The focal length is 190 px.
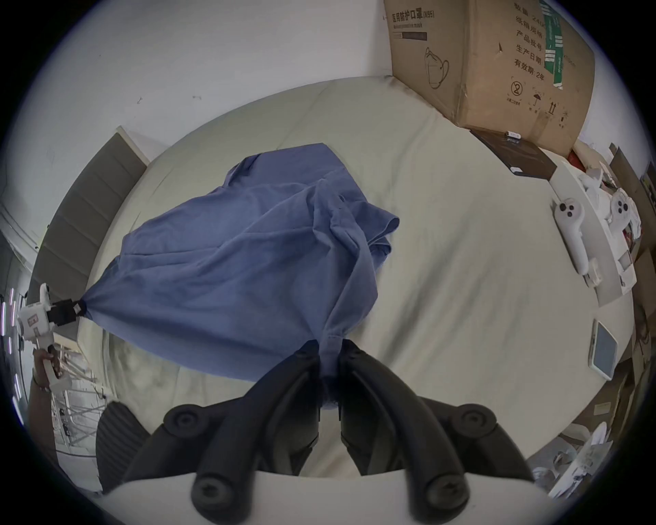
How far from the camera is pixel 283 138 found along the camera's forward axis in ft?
1.172

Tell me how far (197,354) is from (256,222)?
0.577ft

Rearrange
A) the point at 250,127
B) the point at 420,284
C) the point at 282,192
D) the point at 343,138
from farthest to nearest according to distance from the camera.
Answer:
the point at 250,127 → the point at 343,138 → the point at 282,192 → the point at 420,284

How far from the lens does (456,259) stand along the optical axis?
177 mm

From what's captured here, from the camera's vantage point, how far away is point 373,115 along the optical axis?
0.347 meters

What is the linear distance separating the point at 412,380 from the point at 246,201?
30.7 cm

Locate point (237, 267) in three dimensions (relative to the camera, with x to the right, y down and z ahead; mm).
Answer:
(-107, 5, 214)

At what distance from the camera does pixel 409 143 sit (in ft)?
0.909

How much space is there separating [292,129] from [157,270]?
0.400 m

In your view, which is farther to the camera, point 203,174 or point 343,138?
point 203,174

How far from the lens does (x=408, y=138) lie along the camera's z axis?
0.284m

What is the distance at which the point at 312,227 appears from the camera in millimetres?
207

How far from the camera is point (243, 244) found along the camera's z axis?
0.216 metres

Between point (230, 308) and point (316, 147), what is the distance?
29.0 centimetres

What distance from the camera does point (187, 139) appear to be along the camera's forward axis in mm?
660

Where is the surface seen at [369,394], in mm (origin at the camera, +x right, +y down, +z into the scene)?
(16, 50, 62)

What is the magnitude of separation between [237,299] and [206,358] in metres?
0.081

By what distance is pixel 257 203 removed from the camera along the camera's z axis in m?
0.262

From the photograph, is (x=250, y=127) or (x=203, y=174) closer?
(x=203, y=174)

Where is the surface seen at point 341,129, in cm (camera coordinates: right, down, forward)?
(2.8, -26.7, 33.0)

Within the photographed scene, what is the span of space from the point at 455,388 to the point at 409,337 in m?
0.070

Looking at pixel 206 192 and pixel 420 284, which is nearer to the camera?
pixel 420 284

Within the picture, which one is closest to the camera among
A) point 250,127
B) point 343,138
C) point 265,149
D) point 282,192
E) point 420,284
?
point 420,284
